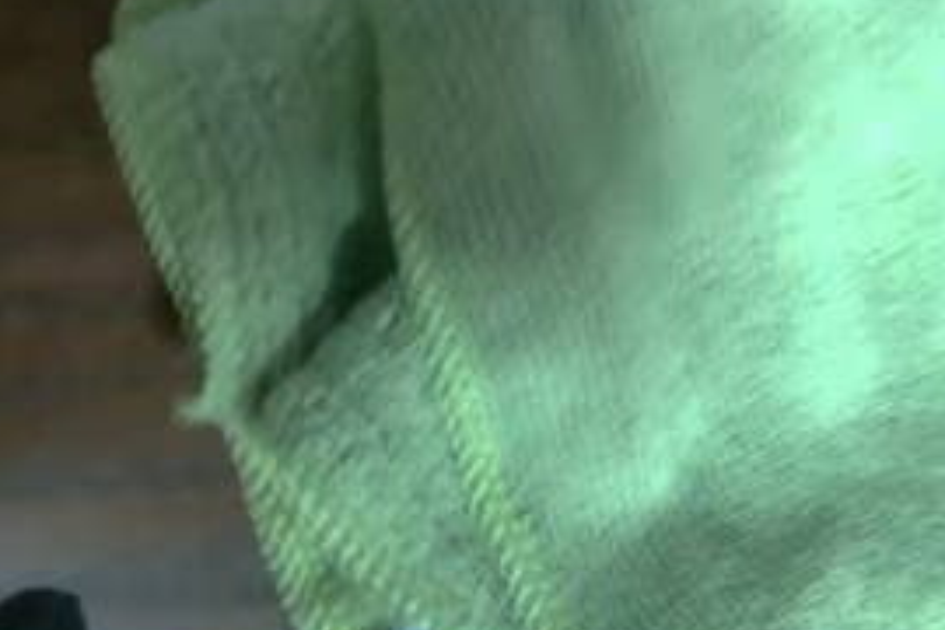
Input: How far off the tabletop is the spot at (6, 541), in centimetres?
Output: 0
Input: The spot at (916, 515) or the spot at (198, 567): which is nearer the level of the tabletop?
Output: spot at (198, 567)
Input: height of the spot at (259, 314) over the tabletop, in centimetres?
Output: 3
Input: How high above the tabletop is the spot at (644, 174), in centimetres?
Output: 4
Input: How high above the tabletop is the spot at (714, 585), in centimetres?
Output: 4
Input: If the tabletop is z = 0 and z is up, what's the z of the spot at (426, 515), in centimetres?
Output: 3
